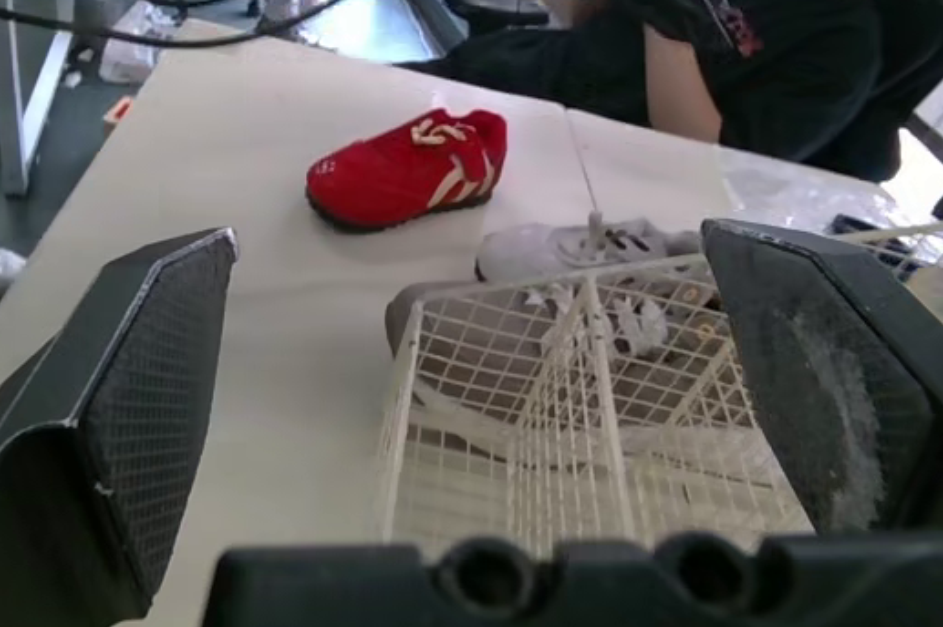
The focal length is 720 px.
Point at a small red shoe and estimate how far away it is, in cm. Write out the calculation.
Position in the image: (440, 163)
Endpoints: (306, 196), (506, 145)
Span in the image = √((506 - 306)² + (196 - 145)²) = 206 px
Physical span ≈ 15.5 cm
Distance = focal length × physical span / span in the image = 720 × 15.5 / 206 = 54.2 cm
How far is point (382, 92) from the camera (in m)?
0.660
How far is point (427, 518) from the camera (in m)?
0.349
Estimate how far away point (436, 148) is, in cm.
51.1
